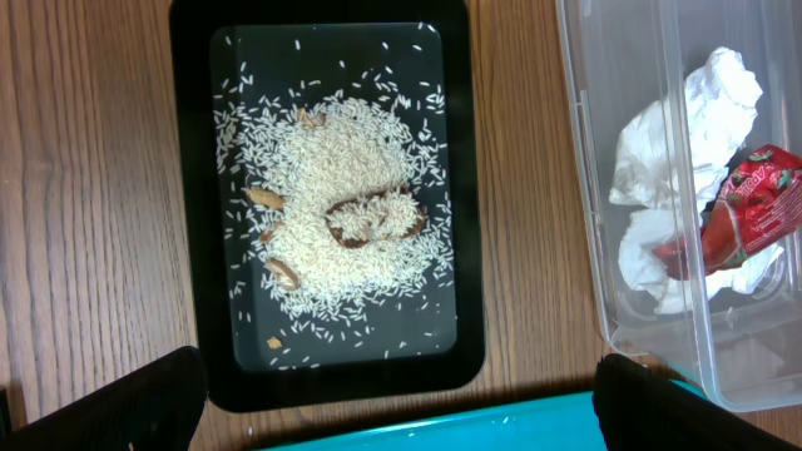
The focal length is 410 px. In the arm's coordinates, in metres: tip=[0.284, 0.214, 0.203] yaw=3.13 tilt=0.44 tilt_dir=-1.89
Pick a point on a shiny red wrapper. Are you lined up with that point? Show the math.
Shiny red wrapper: at (756, 217)
Spot straight below the gripper: (360, 263)
Offset right in the image ≈ 0.293 m
Offset up in the image ≈ 0.037 m
Image right, in the arm's axes = (cos(yaw), sin(yaw)) = (cos(3.13), sin(3.13)) = (-1.000, 0.012)
Image up, in the arm's axes = (-sin(yaw), cos(yaw)) = (-0.012, -1.000)
Move = offset right × image right + offset up × image up = 0.293 × (-1.000, 0.012) + 0.037 × (-0.012, -1.000) = (-0.293, -0.033) m
New position = tip + move = (0.284, 0.214) + (-0.293, -0.033) = (-0.009, 0.181) m
Length of the move = √((-0.293)² + (-0.033)²) = 0.295 m
Lined up (within 0.02 m)? 0.295 ≥ 0.02, so no
